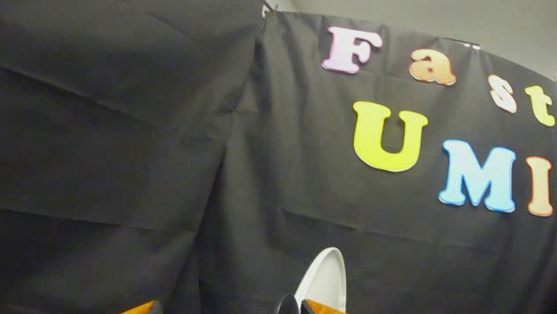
Pick the farther one: pixel (94,60) or pixel (151,3). Reply in plain English.
Answer: It's pixel (151,3).
Along the viewing direction, how far away is pixel (137,1)? Roughly is fine. Reply in plain English.
Answer: 0.72 m, roughly.
Hey, which is nearer the camera, pixel (464,214) or pixel (27,289)? Reply in plain English.
Answer: Pixel (27,289), it seems.
